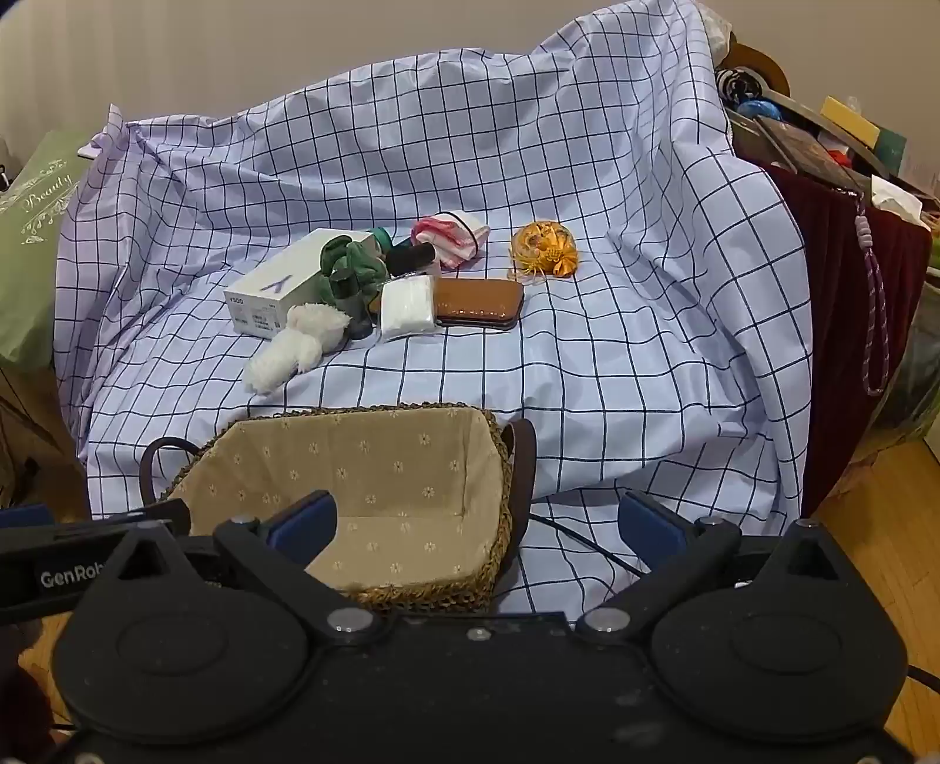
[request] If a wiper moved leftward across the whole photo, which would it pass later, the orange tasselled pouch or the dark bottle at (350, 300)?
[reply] The dark bottle.
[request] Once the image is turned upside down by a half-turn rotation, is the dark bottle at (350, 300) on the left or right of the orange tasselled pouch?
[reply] Right.
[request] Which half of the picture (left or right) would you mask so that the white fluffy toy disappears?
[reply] Left.
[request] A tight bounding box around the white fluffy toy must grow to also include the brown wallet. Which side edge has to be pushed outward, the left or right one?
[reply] Right.
